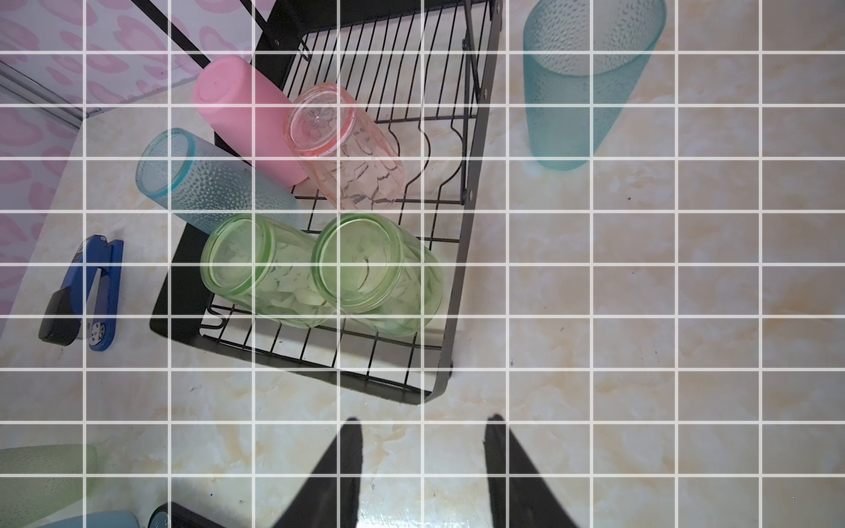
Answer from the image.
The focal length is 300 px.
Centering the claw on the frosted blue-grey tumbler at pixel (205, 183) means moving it 17cm left and 4cm up.
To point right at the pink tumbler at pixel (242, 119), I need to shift 15cm left and 8cm up.
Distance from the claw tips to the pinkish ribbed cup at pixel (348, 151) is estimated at 20cm.
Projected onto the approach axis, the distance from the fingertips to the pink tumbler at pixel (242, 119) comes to 23cm.
